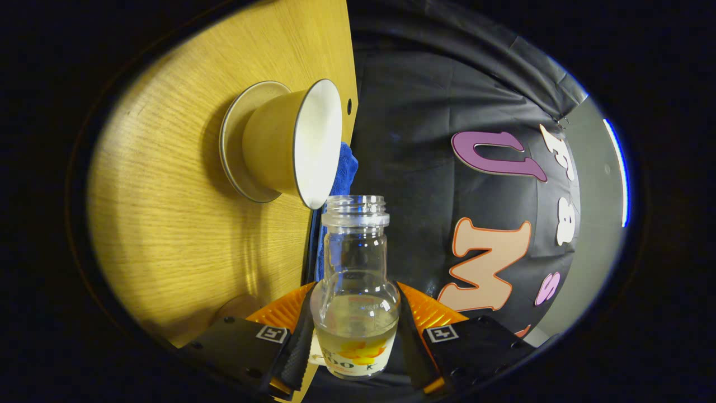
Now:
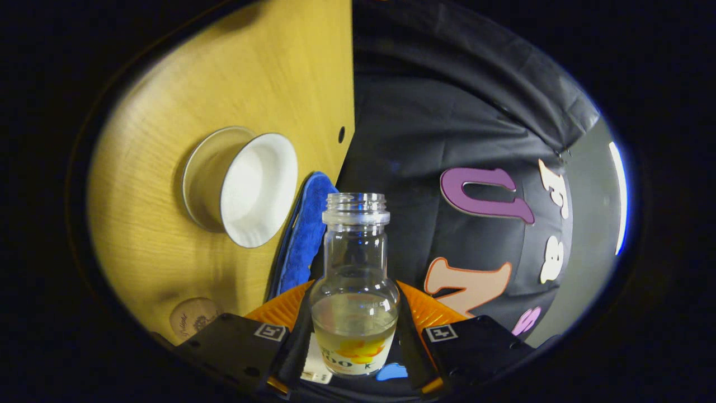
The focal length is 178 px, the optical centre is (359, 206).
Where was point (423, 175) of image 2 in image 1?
[433, 139]
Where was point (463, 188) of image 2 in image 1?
[475, 149]
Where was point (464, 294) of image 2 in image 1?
[490, 255]
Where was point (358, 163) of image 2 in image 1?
[365, 134]
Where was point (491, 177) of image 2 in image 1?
[499, 139]
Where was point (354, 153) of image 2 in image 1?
[360, 124]
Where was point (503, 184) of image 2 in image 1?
[511, 145]
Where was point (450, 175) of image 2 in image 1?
[459, 138]
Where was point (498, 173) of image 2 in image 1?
[504, 136]
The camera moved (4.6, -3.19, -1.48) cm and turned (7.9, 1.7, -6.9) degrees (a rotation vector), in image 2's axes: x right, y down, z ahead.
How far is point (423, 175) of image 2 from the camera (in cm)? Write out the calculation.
In image 1: (433, 139)
Lens distortion: too large to triangulate
Depth by eye ≈ 66.8 cm
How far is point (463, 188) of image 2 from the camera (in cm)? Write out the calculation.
In image 1: (475, 149)
Lens distortion: too large to triangulate
Depth by eye ≈ 58.8 cm
